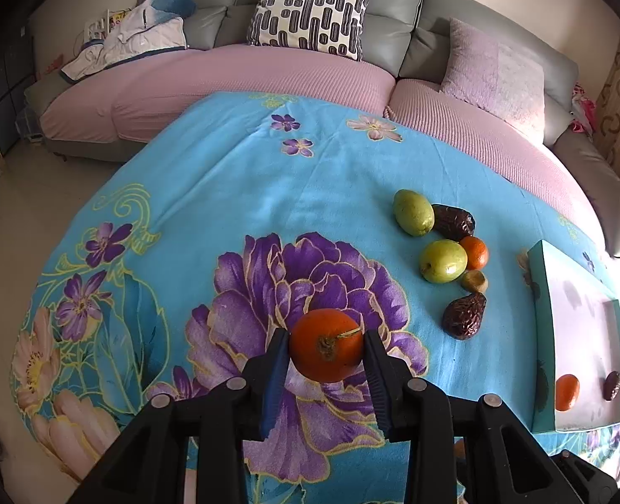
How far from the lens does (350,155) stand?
29.9cm

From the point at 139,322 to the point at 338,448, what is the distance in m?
0.165

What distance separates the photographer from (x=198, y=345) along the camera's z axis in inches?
6.19

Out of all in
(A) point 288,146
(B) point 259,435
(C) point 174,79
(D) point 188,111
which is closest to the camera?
(B) point 259,435

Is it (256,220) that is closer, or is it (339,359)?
(339,359)

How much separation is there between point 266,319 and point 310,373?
0.075m

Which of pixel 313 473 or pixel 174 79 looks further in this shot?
pixel 174 79

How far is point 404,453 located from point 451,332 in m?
0.100

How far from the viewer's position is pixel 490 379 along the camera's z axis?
6.27 inches

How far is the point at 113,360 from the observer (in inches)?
5.35

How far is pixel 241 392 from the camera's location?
69 mm

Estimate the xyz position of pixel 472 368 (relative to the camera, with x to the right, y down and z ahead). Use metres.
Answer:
(0.134, 0.095, 0.165)

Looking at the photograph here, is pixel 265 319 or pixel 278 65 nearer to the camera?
pixel 265 319

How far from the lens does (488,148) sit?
411 millimetres

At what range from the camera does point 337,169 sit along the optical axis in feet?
0.920

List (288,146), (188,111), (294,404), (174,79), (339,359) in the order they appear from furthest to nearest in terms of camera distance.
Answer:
1. (174,79)
2. (188,111)
3. (288,146)
4. (294,404)
5. (339,359)

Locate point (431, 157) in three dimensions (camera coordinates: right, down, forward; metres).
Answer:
(0.176, -0.142, 0.330)

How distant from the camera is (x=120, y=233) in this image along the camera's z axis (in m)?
0.191

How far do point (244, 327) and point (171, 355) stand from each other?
58mm

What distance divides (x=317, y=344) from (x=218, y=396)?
0.048 metres

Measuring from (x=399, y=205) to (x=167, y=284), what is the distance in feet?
0.718

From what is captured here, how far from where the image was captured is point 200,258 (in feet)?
0.633

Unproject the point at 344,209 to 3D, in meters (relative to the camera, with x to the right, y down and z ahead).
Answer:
(0.033, -0.041, 0.246)
